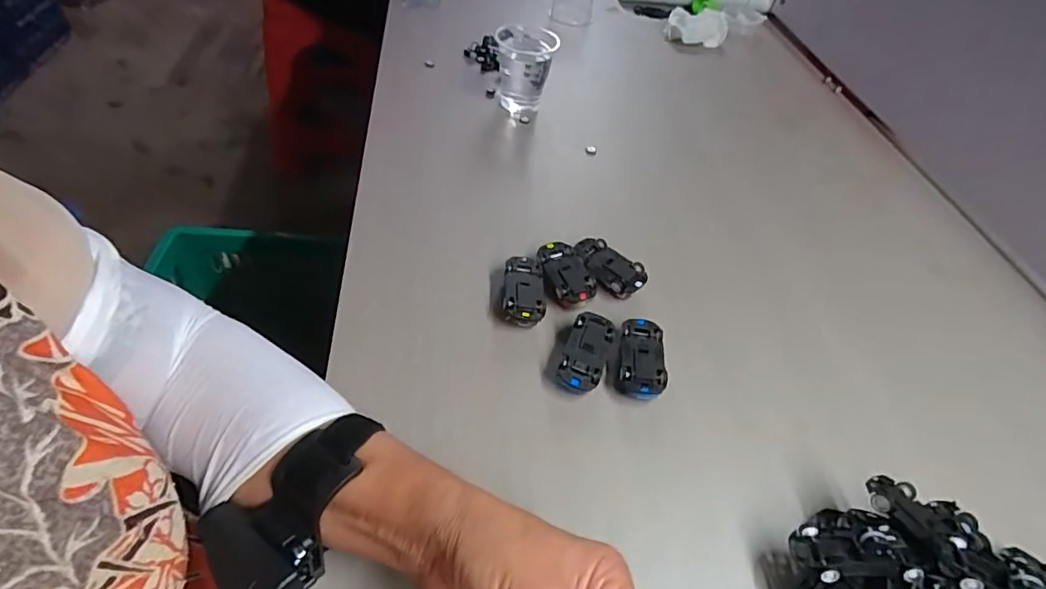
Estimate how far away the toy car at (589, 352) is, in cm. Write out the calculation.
Edges: (600, 315), (572, 391)
True size ≈ 5.7 cm
Apparent size = sqrt((600 - 572)^2 + (391 - 315)^2) = 81 px
Focal length ≈ 550 px
Depth = focal length * true size / apparent size = 550 * 5.7 / 81 = 38.7 cm
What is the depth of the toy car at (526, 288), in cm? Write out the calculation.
Edges: (526, 256), (523, 327)
True size ≈ 5.5 cm
Apparent size = sqrt((526 - 523)^2 + (327 - 256)^2) = 71 px
Depth = focal length * true size / apparent size = 550 * 5.5 / 71 = 42.6 cm
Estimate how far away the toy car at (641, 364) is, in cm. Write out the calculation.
Edges: (647, 319), (638, 399)
True size ≈ 5.6 cm
Apparent size = sqrt((647 - 638)^2 + (399 - 319)^2) = 81 px
Depth = focal length * true size / apparent size = 550 * 5.6 / 81 = 38.0 cm
